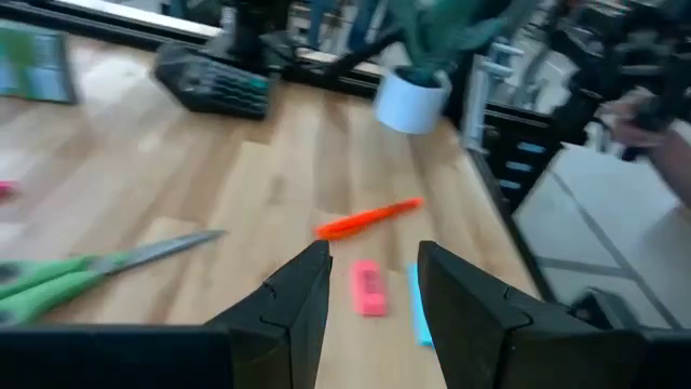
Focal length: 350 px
the tiny red eraser width estimate: 3.1 cm
nearer the camera, the tiny red eraser or the orange-red pen: The tiny red eraser
range to the green-handled scissors: 24.4 cm
